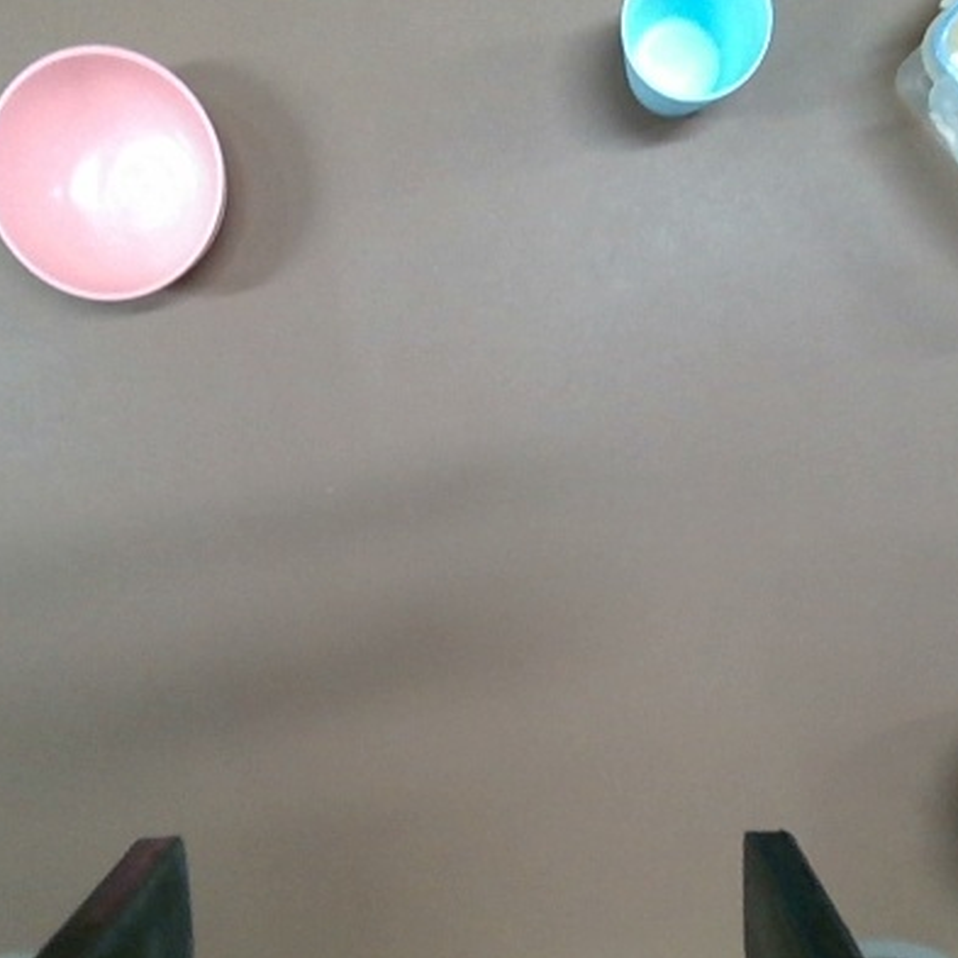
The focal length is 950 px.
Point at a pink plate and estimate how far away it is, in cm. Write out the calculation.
Location: (101, 159)
Endpoints: (18, 257), (186, 90)
Apparent size = sqrt((186 - 18)**2 + (257 - 90)**2) = 237 px
Actual size ~ 13.4 cm
Depth = focal length * actual size / apparent size = 950 * 13.4 / 237 = 53.7 cm
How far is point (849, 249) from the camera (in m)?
0.567
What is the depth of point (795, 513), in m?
0.596
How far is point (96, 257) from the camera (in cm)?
55.5
